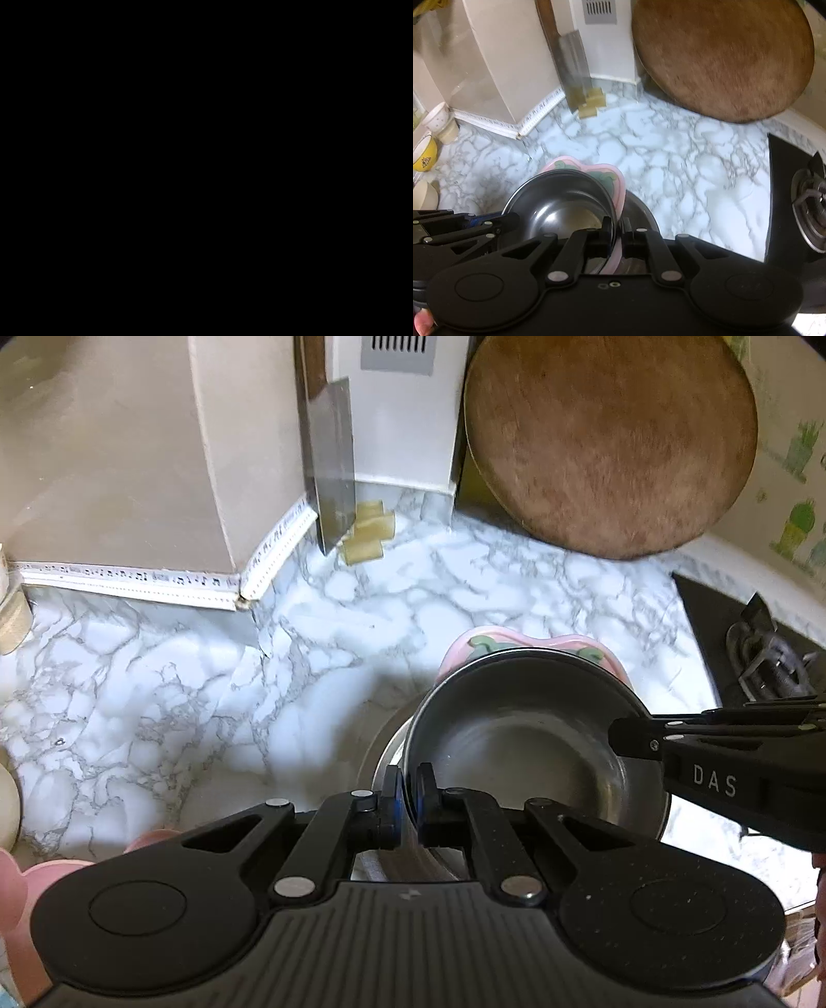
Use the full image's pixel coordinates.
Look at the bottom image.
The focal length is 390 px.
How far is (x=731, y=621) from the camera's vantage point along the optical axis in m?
0.433

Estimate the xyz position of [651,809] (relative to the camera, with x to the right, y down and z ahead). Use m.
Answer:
(0.115, 0.061, 0.150)

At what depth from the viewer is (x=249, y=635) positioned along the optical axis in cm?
31.9

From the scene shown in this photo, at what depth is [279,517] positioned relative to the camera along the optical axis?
32.8cm

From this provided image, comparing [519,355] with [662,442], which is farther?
[662,442]

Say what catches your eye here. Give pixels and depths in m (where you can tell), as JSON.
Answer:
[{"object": "steel bowl", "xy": [517, 734], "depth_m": 0.190}, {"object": "wider steel dish", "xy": [384, 750]}, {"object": "pink plate", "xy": [517, 644]}, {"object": "gas stove", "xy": [764, 657]}, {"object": "cleaver", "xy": [334, 465], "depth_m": 0.364}, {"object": "marble counter", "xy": [207, 673], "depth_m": 0.317}]

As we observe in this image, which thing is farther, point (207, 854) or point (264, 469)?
point (264, 469)

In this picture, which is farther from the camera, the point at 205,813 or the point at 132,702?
the point at 132,702

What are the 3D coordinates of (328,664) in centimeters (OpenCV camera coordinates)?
(-7.0, -1.4, 33.1)

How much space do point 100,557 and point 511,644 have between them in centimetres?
39.3

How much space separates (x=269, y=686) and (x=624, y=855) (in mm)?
299

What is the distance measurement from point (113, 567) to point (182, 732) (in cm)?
19.3

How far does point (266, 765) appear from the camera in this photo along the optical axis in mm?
273

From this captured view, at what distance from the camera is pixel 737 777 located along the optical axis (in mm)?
82

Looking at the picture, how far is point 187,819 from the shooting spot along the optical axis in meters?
0.240

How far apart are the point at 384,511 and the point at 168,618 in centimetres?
29.0

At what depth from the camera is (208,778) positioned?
0.260m

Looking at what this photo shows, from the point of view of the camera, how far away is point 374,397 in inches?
13.73
